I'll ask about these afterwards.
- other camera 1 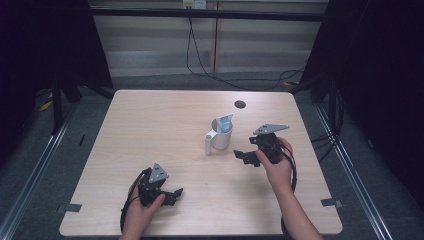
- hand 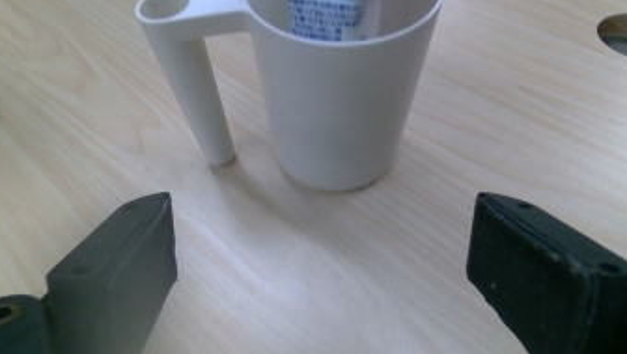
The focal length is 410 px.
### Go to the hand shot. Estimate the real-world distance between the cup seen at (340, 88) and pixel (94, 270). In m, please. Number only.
0.116

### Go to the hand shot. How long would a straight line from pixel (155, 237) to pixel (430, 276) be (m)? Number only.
0.144

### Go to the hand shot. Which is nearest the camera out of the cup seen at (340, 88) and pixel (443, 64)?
cup seen at (340, 88)

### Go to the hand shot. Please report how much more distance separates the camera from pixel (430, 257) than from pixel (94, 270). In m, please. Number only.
0.134

